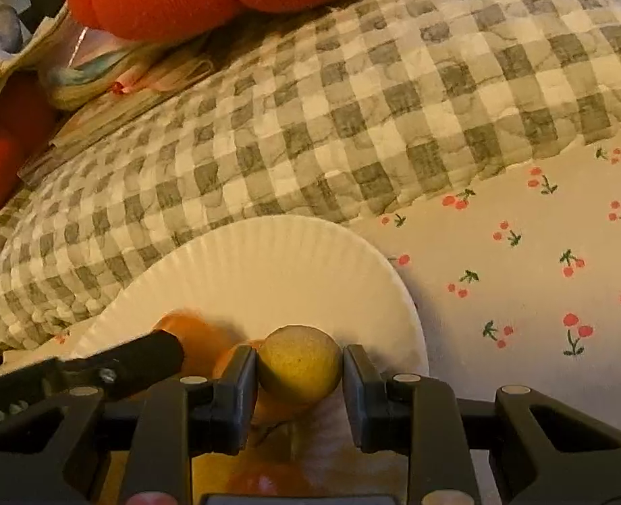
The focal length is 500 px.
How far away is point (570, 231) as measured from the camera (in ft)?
0.653

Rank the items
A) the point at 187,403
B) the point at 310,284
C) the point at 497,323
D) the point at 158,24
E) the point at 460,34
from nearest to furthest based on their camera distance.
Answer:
the point at 187,403
the point at 497,323
the point at 310,284
the point at 460,34
the point at 158,24

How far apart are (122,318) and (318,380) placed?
0.168 m

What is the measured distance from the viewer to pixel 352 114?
0.844 feet

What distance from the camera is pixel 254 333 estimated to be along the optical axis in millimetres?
234

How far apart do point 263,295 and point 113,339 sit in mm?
94

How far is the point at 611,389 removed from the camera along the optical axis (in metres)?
0.153

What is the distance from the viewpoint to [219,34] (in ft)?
1.434

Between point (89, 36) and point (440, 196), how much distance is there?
18.04 inches

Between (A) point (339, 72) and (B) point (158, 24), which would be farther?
(B) point (158, 24)

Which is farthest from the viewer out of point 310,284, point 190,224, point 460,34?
point 190,224

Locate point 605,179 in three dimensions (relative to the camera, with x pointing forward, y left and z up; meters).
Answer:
(0.203, -0.137, 0.033)

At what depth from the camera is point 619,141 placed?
207 millimetres

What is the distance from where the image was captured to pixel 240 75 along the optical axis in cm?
32.9

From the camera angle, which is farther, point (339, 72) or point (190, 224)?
point (190, 224)

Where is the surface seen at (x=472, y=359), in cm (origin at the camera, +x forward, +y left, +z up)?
(18.9, -6.4, -4.2)

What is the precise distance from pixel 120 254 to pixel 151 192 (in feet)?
0.158

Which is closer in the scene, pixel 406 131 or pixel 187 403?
pixel 187 403

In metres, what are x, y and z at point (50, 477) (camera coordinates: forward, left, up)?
(0.057, 0.035, -0.031)

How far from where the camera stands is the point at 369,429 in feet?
0.321

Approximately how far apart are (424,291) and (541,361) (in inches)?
2.52

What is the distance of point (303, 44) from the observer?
311 millimetres

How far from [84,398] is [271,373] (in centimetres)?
5.5
